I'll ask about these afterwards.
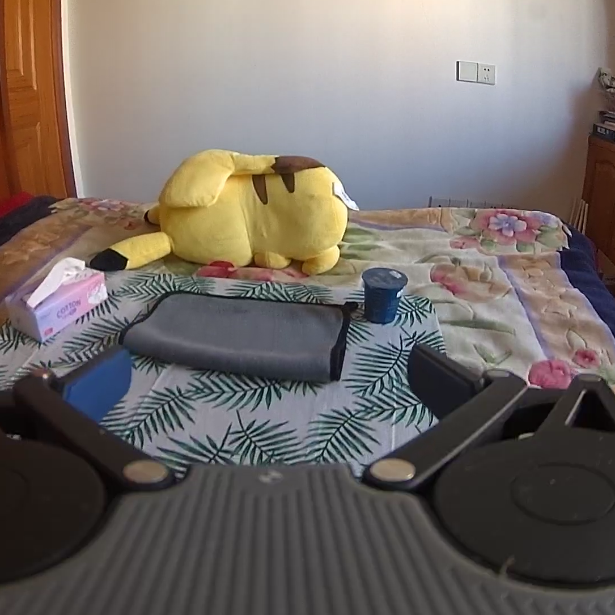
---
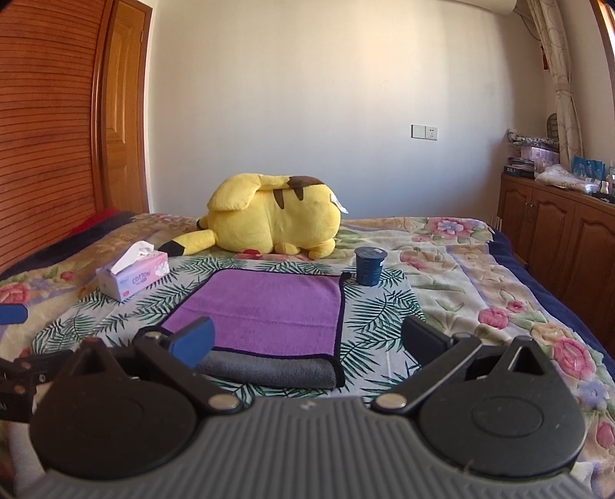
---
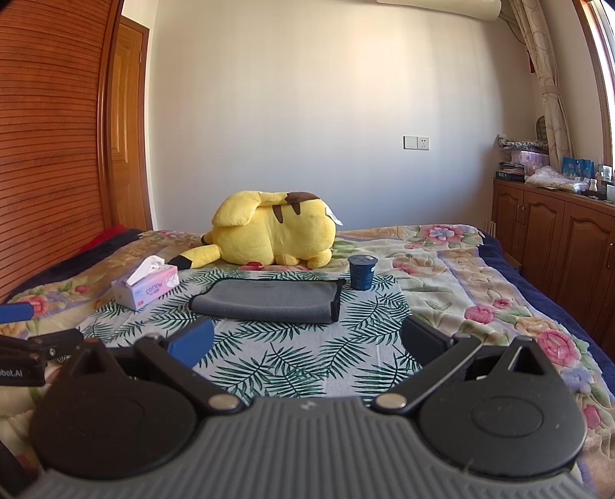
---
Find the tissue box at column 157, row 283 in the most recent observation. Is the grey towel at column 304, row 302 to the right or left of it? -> right
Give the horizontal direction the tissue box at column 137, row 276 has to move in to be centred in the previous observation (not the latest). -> right
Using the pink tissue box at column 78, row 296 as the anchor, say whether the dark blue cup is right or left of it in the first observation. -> right
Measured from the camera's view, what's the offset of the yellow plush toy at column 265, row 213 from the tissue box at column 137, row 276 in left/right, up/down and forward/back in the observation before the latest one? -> right by 23.3 cm, up by 15.4 cm and forward by 26.6 cm
